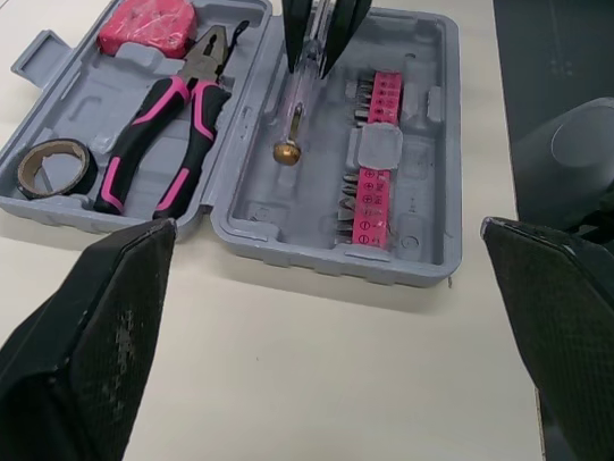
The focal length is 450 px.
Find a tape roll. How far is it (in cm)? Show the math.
Position in the image: (80, 185)
Edges: (17, 172), (96, 163)
Span in pixels = sqrt((96 - 17)**2 + (172 - 163)**2) = 80 px
Physical span ~ 4.2 cm
Distance = focal length * physical span / span in pixels = 450 * 4.2 / 80 = 23.6 cm
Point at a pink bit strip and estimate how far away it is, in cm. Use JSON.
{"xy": [375, 182], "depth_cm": 22.9}
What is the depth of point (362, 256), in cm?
20.2
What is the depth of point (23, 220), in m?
0.247
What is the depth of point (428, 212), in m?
0.233
